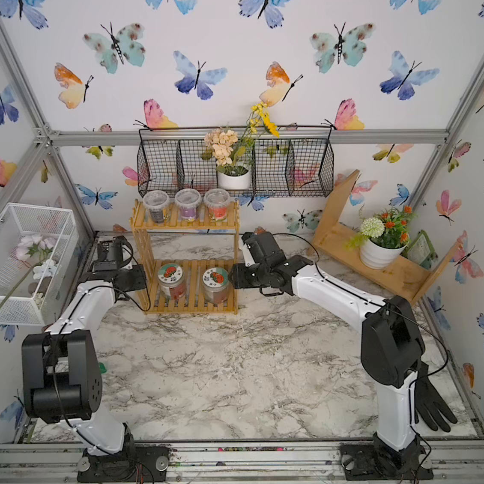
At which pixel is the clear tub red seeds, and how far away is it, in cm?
(215, 199), 84.7 cm
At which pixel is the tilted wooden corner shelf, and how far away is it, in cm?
(407, 279), 100.5 cm
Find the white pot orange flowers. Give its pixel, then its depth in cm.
(381, 240), 98.3 cm
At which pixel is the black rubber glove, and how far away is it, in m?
(437, 412), 0.822 m
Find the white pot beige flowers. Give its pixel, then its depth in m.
(233, 154), 0.882 m
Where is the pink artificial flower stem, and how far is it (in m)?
(32, 249), 0.755 m
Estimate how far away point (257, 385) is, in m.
0.874
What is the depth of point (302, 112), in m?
0.928
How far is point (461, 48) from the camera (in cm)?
81.0
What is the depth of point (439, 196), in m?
1.024
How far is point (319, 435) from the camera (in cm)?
79.9
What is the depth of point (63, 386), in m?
0.463
